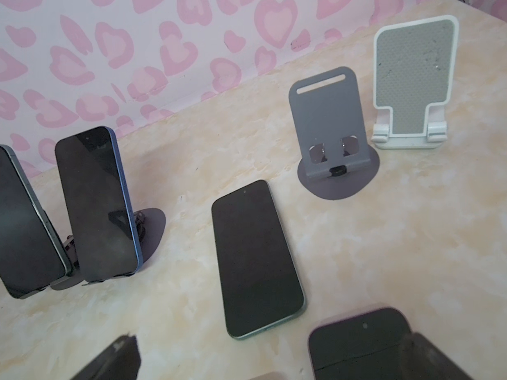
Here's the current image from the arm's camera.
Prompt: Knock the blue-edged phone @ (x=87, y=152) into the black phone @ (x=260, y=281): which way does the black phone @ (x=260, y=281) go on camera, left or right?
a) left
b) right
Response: b

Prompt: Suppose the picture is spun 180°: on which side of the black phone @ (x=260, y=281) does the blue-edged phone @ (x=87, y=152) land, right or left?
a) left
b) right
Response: b

